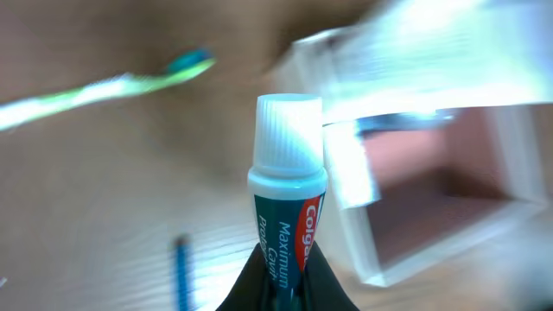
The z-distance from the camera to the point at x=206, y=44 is 10.3 in.
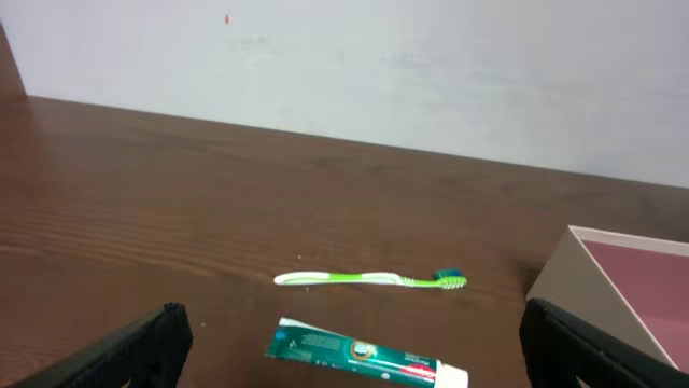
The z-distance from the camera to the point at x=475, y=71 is 21.4 in.
